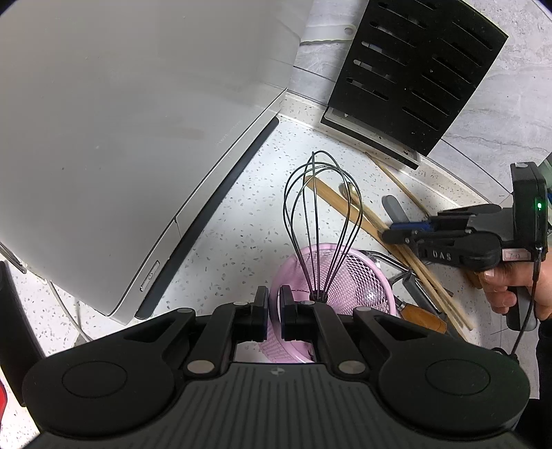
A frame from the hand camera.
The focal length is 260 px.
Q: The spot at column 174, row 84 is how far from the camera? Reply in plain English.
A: From the look of it, the spot at column 174, row 84 is 11.5 centimeters from the camera.
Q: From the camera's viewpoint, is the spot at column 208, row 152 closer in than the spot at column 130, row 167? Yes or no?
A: No
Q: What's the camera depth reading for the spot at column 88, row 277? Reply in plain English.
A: Relative to the camera, the spot at column 88, row 277 sits at a depth of 11.3 centimeters.
